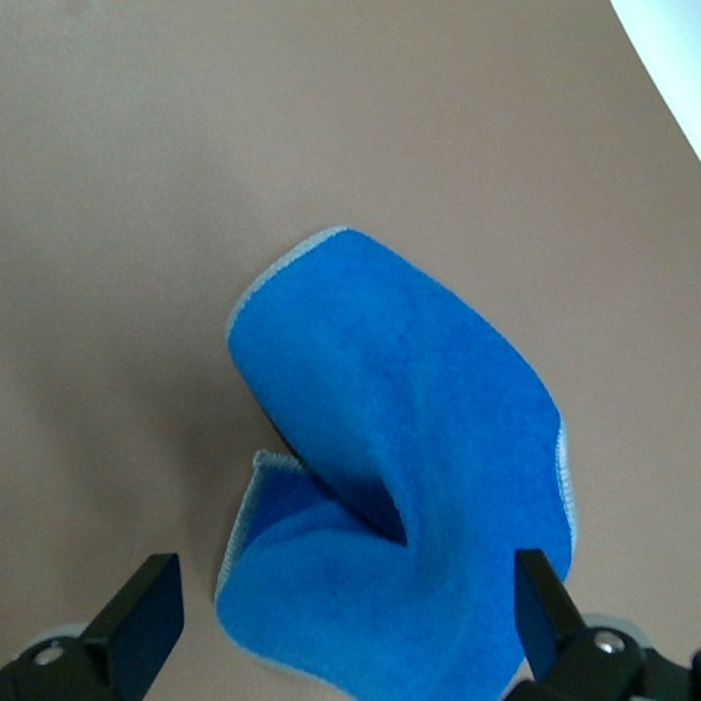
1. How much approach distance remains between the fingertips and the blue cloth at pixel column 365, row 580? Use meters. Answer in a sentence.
The along-axis distance from the fingertips to the blue cloth works out to 0.026 m.
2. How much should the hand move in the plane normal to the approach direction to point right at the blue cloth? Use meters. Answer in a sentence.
For the TCP to aim directly at the blue cloth, the required in-plane correction is 0.004 m to the right and 0.021 m down.
